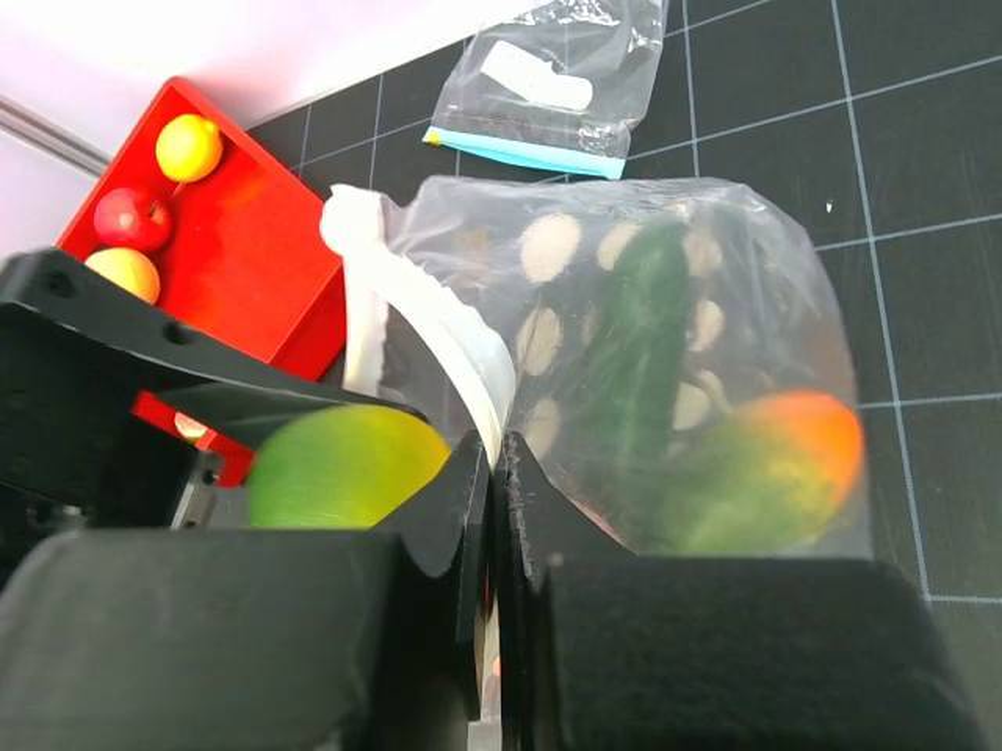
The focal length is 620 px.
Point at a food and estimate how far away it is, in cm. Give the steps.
Location: (130, 215)
Edge pixels: (127, 247), (139, 187)
Size in pixels = sqrt((139 - 127)**2 + (247 - 187)**2) = 61 px
Actual size ~ 7.2 cm
Distance = focal length * actual size / size in pixels = 620 * 7.2 / 61 = 73.2 cm
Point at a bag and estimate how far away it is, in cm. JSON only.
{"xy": [548, 89], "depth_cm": 52.0}
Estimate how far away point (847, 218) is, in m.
0.398
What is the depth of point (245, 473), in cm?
58.5
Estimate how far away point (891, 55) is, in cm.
41.2
